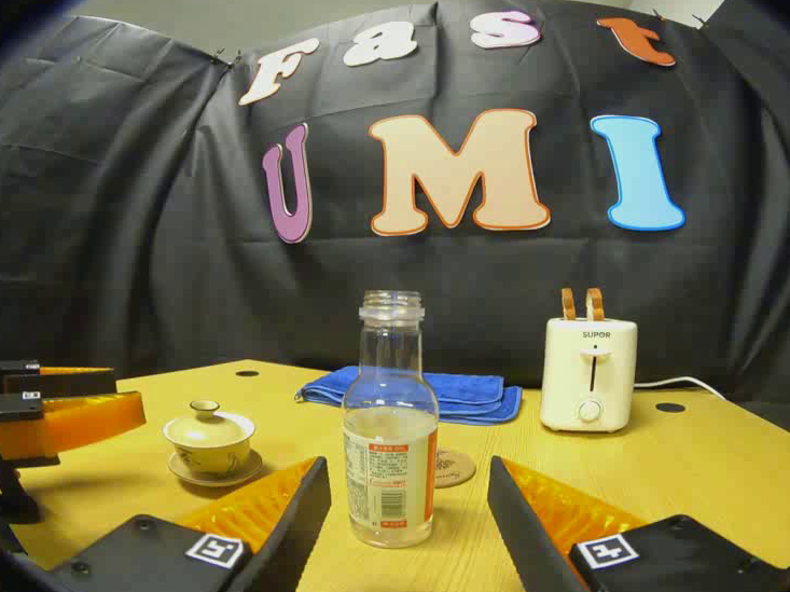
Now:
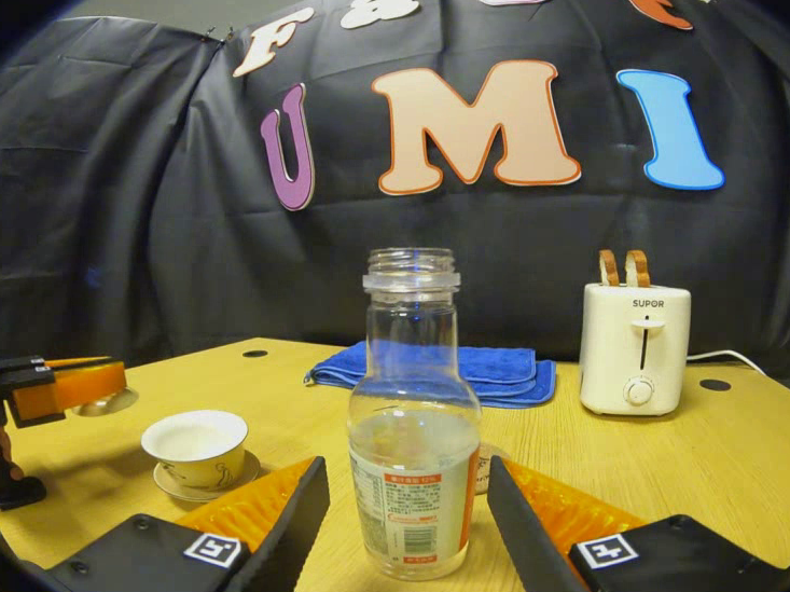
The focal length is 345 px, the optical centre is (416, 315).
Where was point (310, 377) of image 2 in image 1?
[300, 395]
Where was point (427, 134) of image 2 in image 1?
[416, 180]
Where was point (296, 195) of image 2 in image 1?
[294, 229]
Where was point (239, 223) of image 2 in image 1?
[238, 251]
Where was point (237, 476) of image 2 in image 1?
[244, 467]
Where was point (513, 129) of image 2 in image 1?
[492, 178]
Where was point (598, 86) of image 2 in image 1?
[573, 134]
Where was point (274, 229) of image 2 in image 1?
[271, 258]
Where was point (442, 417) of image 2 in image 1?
[414, 414]
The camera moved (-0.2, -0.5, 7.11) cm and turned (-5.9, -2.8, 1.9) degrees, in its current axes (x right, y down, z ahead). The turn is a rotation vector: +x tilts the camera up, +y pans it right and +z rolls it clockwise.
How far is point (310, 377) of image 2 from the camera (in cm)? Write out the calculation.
Match in image 1: (300, 395)
Lens distortion: too large to triangulate
Depth ≈ 51.4 cm
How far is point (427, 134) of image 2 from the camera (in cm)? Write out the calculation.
Match in image 1: (416, 180)
Lens distortion: too large to triangulate
Depth ≈ 57.9 cm
